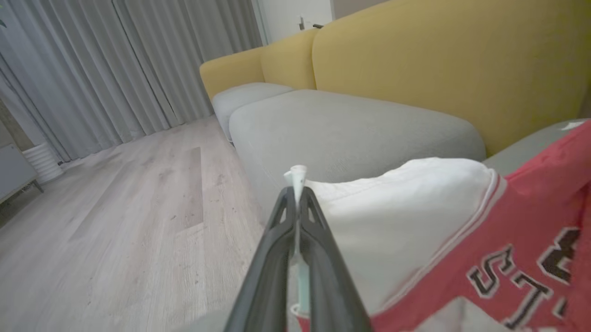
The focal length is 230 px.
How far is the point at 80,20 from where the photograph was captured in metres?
2.30

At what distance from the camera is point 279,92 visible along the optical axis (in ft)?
4.99

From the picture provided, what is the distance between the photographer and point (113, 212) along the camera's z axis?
128.0 cm

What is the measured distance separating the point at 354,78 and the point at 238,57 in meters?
1.76

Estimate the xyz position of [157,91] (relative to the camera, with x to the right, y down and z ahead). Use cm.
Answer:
(-175.7, -107.0, 282.7)

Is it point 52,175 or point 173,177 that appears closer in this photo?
point 173,177

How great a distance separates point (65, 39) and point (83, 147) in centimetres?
121.9

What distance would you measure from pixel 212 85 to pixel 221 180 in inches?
62.03

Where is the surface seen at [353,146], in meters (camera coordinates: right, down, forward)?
(0.137, -0.069, 0.533)

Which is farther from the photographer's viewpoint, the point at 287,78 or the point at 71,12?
the point at 71,12

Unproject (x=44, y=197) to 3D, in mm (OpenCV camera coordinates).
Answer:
(-2107, 179, 1784)

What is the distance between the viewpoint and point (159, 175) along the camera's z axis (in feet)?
5.33

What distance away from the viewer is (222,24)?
282.9cm

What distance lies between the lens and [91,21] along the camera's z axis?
2.34m

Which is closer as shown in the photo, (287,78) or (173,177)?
(173,177)

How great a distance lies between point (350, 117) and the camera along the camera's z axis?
69.0 centimetres

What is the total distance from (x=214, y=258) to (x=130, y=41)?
3023 mm

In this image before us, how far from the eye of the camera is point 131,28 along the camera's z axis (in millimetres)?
2502

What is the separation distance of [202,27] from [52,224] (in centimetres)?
261.4

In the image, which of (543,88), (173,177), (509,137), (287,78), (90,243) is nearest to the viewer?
(543,88)

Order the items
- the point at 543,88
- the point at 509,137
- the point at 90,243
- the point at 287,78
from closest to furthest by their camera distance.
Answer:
1. the point at 543,88
2. the point at 509,137
3. the point at 90,243
4. the point at 287,78

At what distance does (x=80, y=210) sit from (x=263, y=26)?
2.69 metres

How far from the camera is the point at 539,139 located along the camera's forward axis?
0.41 meters
